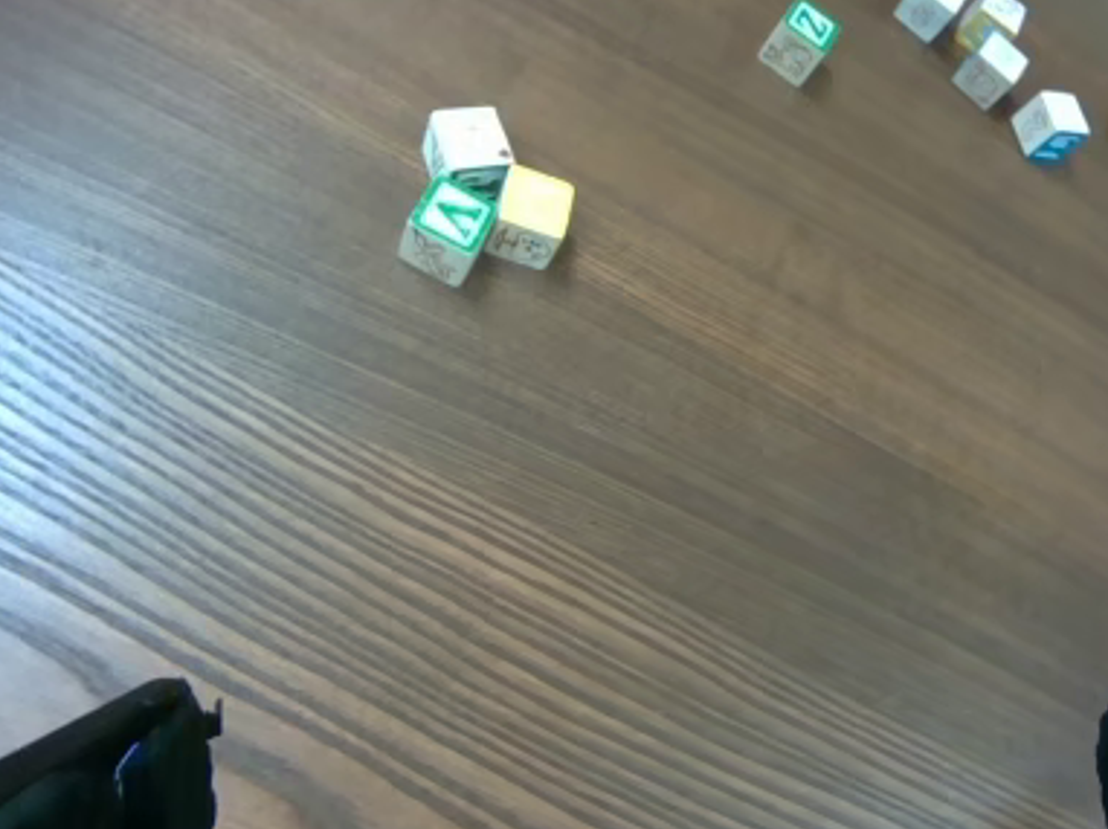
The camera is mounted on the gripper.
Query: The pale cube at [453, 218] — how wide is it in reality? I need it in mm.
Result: 32 mm
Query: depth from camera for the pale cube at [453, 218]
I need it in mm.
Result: 392 mm
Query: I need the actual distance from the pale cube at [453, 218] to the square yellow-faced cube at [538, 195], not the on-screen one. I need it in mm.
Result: 41 mm
